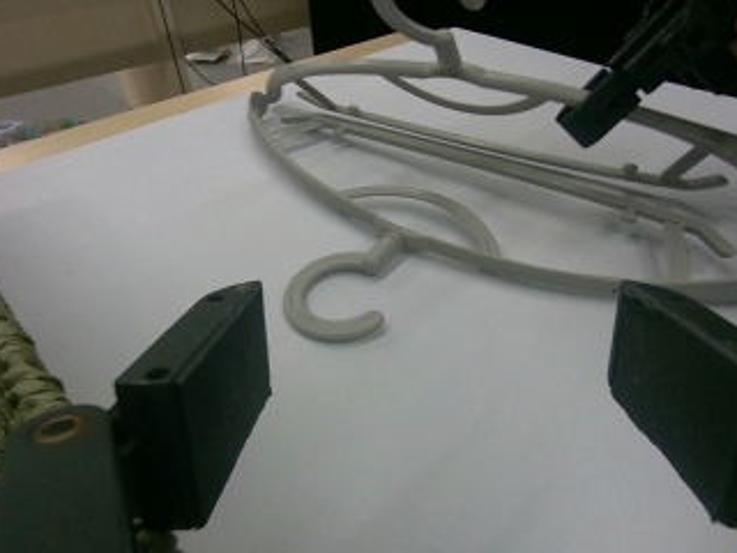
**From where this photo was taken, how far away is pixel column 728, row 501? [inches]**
2.7 in.

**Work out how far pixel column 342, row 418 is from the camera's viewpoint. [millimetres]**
224 mm.

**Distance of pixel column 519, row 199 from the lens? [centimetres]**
35.3 cm.

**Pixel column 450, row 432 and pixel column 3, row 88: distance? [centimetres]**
155.5 cm.

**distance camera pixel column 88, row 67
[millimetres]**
1398 mm.

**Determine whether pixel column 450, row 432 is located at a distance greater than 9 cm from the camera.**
Yep.

